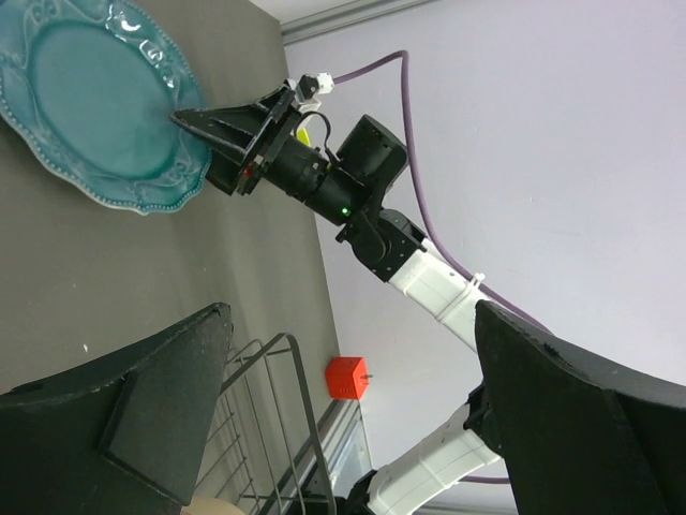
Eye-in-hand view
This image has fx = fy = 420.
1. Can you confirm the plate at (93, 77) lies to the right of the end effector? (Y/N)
N
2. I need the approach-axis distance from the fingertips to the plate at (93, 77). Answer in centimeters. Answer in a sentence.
Ignoring sideways offset, the plate at (93, 77) is ahead of the fingertips along the gripper's axis by 27.1 cm.
